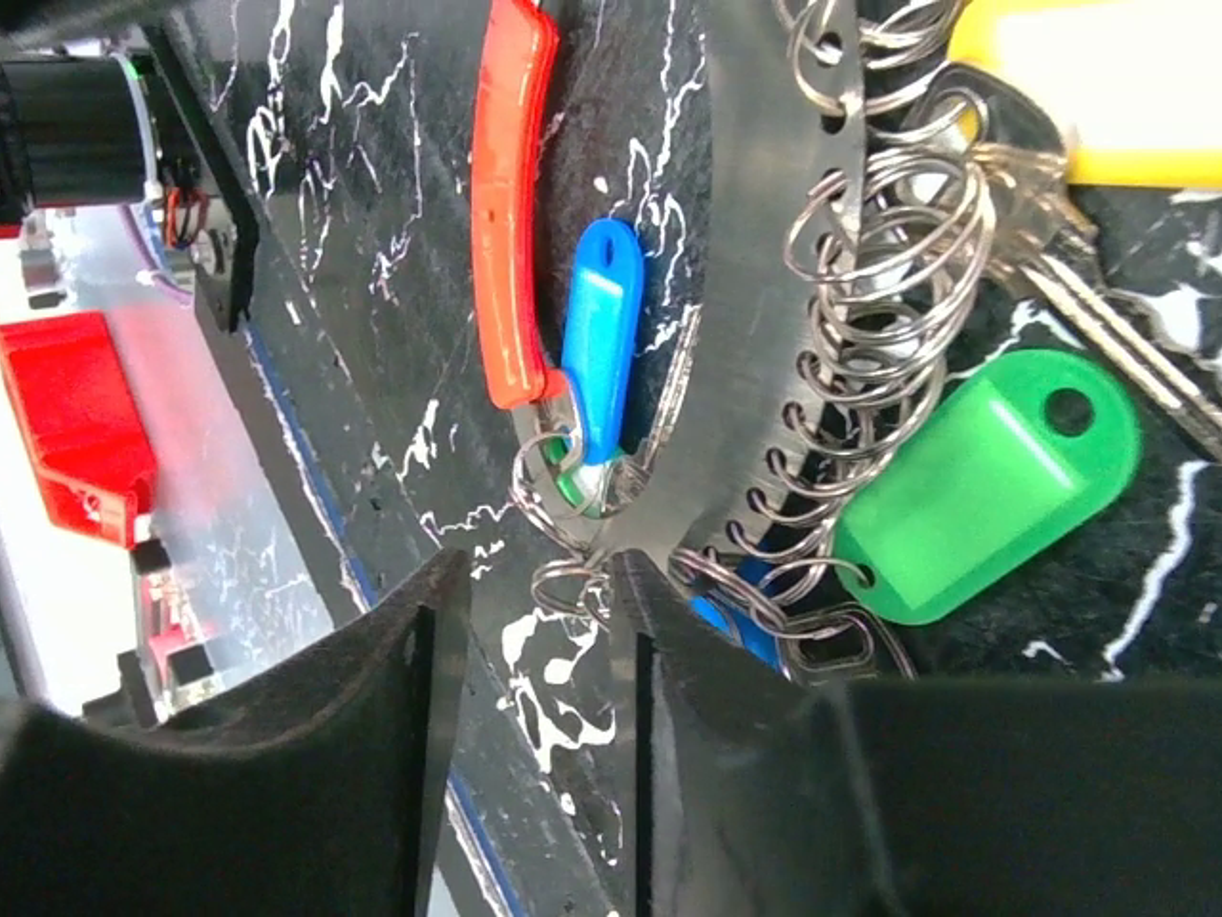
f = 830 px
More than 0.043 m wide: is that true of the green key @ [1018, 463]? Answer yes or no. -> No.
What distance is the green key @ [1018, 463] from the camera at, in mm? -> 101 mm.
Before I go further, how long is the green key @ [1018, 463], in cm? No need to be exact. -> 5 cm.
